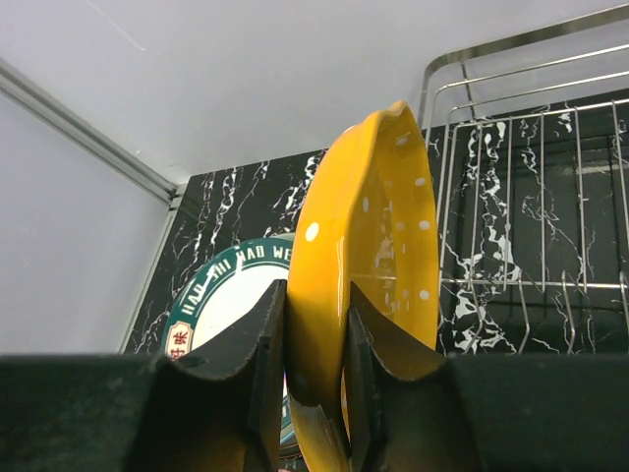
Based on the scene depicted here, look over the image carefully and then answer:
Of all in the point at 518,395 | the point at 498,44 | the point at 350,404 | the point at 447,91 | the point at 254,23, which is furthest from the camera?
the point at 447,91

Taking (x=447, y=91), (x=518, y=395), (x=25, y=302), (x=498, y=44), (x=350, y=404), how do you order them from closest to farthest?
(x=518, y=395) → (x=350, y=404) → (x=498, y=44) → (x=447, y=91) → (x=25, y=302)

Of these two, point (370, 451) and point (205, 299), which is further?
point (205, 299)

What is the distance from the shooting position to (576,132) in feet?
1.300

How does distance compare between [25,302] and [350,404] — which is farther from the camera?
[25,302]

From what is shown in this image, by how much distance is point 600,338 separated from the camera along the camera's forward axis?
0.309 meters

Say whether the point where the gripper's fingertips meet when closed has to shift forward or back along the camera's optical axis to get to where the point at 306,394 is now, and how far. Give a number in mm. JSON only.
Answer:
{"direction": "back", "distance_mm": 32}

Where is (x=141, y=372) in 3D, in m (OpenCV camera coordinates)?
(-0.016, 0.012, 0.035)

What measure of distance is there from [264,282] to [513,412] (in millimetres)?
385

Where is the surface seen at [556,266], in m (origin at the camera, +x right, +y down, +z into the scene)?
(0.218, 0.024, 0.349)

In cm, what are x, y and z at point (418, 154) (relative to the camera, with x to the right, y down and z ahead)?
(5.6, -4.8, 21.8)

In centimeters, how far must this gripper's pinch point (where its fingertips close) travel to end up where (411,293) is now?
10.1

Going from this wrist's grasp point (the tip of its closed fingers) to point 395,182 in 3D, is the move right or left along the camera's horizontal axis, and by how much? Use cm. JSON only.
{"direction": "right", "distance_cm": 4.6}

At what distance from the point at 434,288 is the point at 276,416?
0.507 feet

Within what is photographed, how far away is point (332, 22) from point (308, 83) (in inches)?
3.48

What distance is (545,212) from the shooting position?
376 millimetres

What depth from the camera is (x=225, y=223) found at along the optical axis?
603 millimetres

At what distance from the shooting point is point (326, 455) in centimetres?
12.2

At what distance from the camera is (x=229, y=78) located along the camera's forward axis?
0.479 m

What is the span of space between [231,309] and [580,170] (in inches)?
14.95

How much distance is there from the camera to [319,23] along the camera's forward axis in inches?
15.32

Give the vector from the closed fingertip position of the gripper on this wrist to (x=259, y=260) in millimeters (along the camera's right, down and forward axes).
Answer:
(-61, 2, 265)

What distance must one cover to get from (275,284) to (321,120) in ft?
1.383

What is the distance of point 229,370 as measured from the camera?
0.067 meters

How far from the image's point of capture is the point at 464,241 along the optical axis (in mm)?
402

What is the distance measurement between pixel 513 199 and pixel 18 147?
0.658 m

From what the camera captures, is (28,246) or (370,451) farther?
(28,246)
